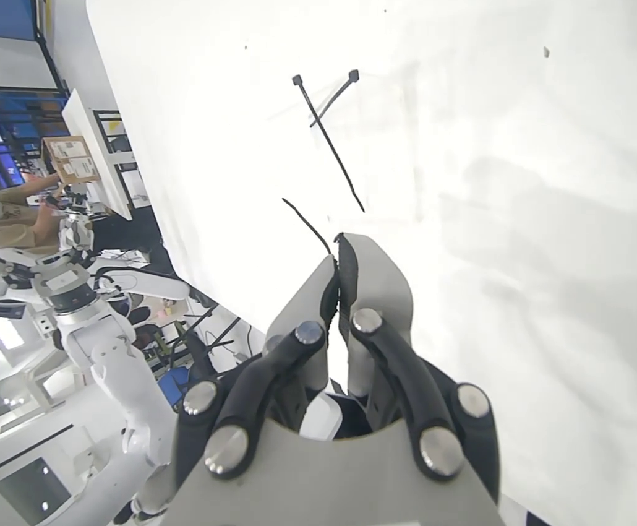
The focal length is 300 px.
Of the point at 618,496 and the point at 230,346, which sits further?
the point at 230,346

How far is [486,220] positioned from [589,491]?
6.97 inches

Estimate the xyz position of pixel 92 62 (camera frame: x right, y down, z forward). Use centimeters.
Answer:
(-222.6, -201.0, 294.0)

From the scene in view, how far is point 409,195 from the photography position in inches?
7.21

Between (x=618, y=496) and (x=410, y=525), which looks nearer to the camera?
(x=410, y=525)

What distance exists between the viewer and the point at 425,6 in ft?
0.454

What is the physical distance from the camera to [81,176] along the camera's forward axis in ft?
5.336

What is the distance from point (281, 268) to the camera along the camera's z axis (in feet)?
1.133

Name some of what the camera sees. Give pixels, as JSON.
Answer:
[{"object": "thin black plastic zip tie", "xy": [305, 221]}]

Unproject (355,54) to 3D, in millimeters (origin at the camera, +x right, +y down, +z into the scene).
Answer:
(27, -138, 177)

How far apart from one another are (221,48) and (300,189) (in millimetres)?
169

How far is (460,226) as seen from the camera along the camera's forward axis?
164 millimetres

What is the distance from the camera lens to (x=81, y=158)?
5.205 ft

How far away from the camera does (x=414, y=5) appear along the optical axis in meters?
0.142

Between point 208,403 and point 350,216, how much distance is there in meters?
0.184

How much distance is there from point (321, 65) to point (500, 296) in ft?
0.660

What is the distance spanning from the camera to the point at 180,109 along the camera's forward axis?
405 millimetres

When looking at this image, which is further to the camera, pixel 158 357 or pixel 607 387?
pixel 158 357
